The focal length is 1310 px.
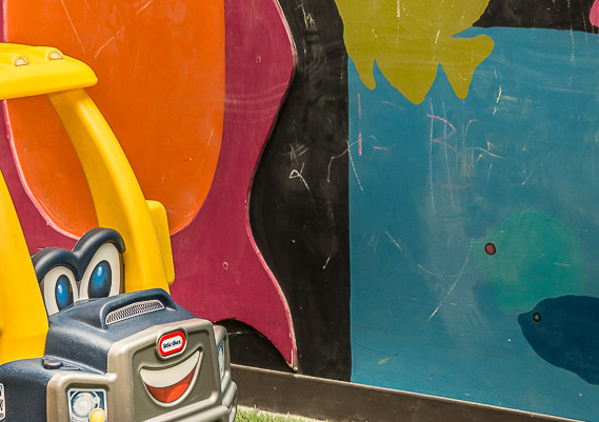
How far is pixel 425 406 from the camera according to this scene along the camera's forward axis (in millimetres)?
3403

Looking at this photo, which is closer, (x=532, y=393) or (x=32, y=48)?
(x=32, y=48)

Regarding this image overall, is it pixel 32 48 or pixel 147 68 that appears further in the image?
pixel 147 68

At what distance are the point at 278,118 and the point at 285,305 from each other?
20.0 inches

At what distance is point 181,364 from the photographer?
7.71 ft

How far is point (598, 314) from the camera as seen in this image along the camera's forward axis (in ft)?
10.3

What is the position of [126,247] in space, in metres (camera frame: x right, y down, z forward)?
(-0.34, 0.07, 2.59)

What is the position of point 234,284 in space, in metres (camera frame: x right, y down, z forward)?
(-0.18, 0.20, 3.62)

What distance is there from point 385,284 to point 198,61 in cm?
79

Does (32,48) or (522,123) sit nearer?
(32,48)

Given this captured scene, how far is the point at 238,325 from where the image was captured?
3654mm

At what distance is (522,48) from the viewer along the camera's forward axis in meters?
3.13

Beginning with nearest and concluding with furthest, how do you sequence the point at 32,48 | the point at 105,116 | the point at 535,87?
the point at 32,48 → the point at 535,87 → the point at 105,116

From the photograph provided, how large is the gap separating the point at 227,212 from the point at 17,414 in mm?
1426

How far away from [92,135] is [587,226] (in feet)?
3.99

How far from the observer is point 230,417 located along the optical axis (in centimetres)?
246

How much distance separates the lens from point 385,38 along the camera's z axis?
3293 mm

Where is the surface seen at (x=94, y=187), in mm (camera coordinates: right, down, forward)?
(-411, -47, 2612)

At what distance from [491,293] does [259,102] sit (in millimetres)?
787

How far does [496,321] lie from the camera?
327 centimetres

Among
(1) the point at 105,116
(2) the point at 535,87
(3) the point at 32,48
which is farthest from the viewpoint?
(1) the point at 105,116

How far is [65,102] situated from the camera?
8.63ft

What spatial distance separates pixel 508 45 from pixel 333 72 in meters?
0.47
